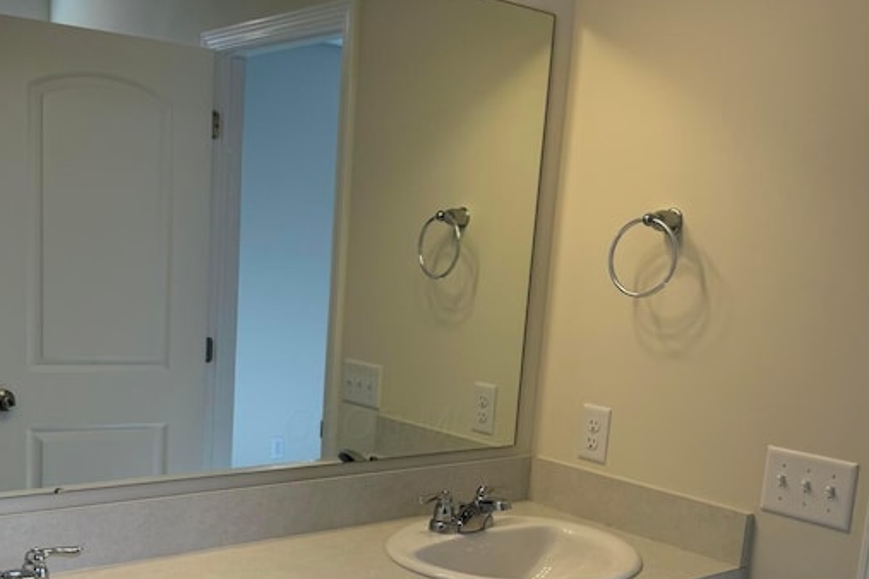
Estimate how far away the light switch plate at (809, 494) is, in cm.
184.7
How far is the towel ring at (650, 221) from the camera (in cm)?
203.5
